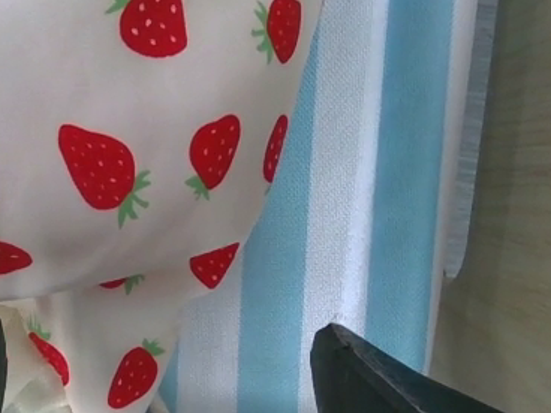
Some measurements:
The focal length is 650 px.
Q: Is the spot at pixel <30, 138> in excess of 60 millimetres from the lens? Write 1 for yes and 0 for no.
A: 1
Q: Looking at this photo, what's the depth of the spot at pixel <424, 135> in millimetres?
A: 198 millimetres.
Q: Under 340 millimetres from the camera, the spot at pixel <524, 258>? Write 1 for yes and 0 for no.
A: 1
Q: What's the range from the camera to the spot at pixel <256, 120> in millimetres?
A: 149 millimetres.
Q: nearer the camera? the spot at pixel <137, 270> or the spot at pixel <90, 130>
A: The spot at pixel <90, 130>.
Q: I'd like the distance from the camera to the spot at pixel <95, 199>. In millimetres, please.
A: 122 millimetres.
Q: If you measured straight from the spot at pixel <424, 135> to the spot at pixel <95, 199> with a ruler, what would you get in millimetres?
A: 109 millimetres.
